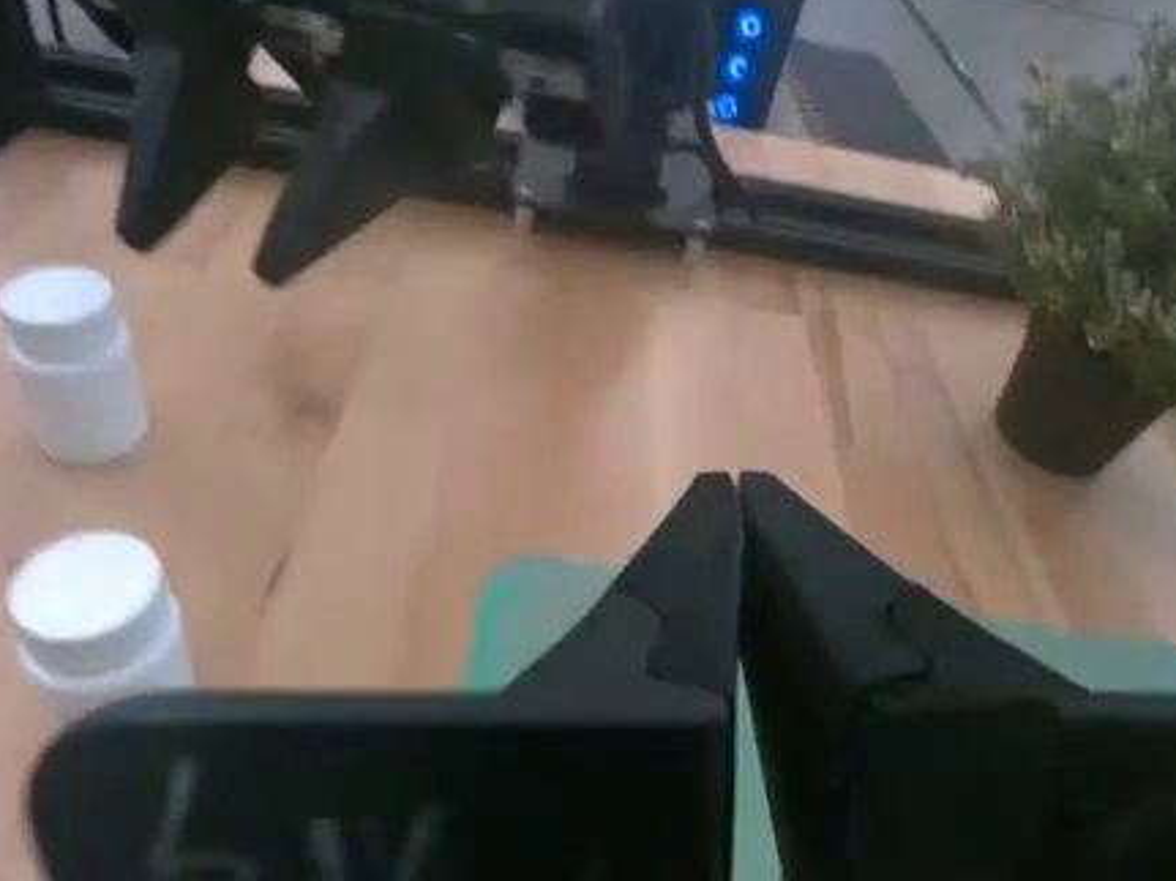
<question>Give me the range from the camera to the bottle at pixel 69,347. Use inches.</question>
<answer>Approx. 12.4 in</answer>
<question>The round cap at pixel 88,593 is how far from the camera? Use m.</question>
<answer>Approx. 0.235 m</answer>
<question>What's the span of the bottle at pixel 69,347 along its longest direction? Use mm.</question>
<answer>Approx. 76 mm</answer>
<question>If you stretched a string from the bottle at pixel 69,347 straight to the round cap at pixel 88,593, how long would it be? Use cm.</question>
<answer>Approx. 12.0 cm</answer>
